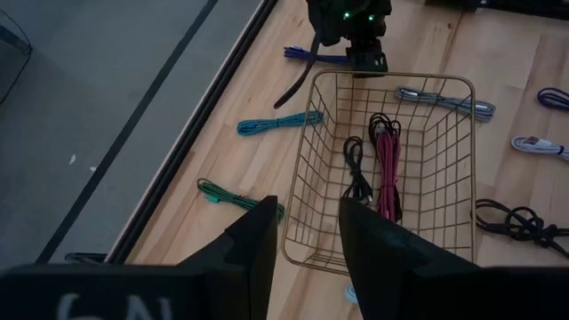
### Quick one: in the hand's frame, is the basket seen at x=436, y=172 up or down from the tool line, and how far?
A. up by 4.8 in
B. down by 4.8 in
B

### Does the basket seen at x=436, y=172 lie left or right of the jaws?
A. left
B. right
B

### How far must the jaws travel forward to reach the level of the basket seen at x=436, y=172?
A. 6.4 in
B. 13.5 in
B

